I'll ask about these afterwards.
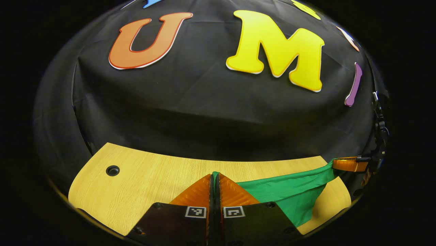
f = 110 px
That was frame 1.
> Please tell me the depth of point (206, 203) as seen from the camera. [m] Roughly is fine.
Approximately 0.07 m.
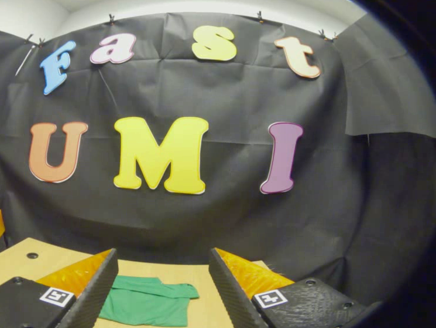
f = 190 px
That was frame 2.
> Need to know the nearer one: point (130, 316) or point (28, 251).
Pretty sure it's point (130, 316).
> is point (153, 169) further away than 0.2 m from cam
Yes.
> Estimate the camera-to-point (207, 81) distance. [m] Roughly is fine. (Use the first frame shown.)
It's about 0.24 m away.
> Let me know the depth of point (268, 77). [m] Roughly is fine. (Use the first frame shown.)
Maybe 0.24 m.
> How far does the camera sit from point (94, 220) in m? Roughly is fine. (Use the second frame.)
Its depth is about 0.57 m.
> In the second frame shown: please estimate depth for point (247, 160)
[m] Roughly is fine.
Looks like 0.63 m.
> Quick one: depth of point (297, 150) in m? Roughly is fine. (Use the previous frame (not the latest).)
It's about 0.39 m away.
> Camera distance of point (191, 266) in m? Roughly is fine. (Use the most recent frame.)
Somewhere near 0.62 m.
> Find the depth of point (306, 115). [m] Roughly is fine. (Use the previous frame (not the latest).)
It's 0.31 m away.
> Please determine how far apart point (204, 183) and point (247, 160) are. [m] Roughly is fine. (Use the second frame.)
My estimate is 0.17 m.
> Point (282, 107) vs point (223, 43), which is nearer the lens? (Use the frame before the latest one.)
Point (223, 43) is the nearer one.
